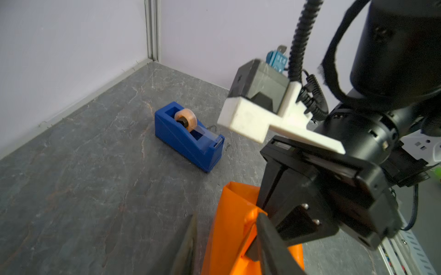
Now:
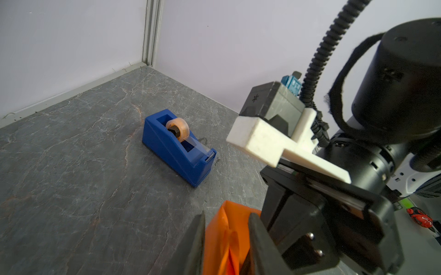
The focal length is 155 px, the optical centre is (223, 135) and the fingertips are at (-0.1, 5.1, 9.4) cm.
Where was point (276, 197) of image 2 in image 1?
[273, 173]
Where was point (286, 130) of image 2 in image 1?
[270, 107]
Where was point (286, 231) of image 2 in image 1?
[280, 203]
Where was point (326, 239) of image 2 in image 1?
[321, 208]
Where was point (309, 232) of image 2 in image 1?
[304, 202]
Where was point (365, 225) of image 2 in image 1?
[357, 192]
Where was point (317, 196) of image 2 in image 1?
[310, 168]
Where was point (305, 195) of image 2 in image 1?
[299, 168]
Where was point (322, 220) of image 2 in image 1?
[315, 190]
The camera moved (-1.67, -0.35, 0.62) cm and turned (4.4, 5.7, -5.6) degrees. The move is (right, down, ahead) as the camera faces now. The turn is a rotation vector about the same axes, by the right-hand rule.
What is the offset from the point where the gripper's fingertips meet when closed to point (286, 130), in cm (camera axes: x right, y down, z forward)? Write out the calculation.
In image 1: (270, 107)
Lens distortion: small
With the camera's turn undone = (270, 107) rotated by (-4.4, -5.7, 5.6) degrees = (255, 123)
Shift in x = 255 - 286 = -31 px
Pixels from centre = 255 - 223 = 32 px
Depth = (focal length * move right - pixels from centre * move ahead) / shift = (155 * (-1.67) - 32 * 0.62) / (-31) = (-258.85 - 19.84) / (-31) = -278.69 / (-31) = 9.0 cm
Right of the camera = (x - centre x) * depth / focal length = (286 - 223) * 9.0 / 155 = 3.7 cm
Down from the camera = (y - centre y) * depth / focal length = (130 - 135) * 9.0 / 155 = -0.3 cm
Offset = (right, down, depth) - fingertips = (3.7, -0.3, 9.0) - (-0.1, 5.1, 9.4) = (3.8, -5.4, -0.4) cm
Would closing now pinch that exact spot? no
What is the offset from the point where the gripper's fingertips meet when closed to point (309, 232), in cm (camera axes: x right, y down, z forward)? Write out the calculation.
In image 1: (304, 202)
Lens distortion: small
With the camera's turn undone = (304, 202) rotated by (-4.4, -5.7, 5.6) degrees = (281, 220)
Shift in x = 281 - 309 = -28 px
Pixels from centre = 281 - 223 = 58 px
Depth = (focal length * move right - pixels from centre * move ahead) / shift = (155 * (-1.67) - 58 * 0.62) / (-28) = (-258.85 - 35.96) / (-28) = -294.81 / (-28) = 10.5 cm
Right of the camera: about 5.9 cm
Down from the camera: about 6.2 cm
Offset = (right, down, depth) - fingertips = (5.9, 6.2, 10.5) - (-0.1, 5.1, 9.4) = (6.0, 1.1, 1.1) cm
Would closing now pinch that exact spot? no
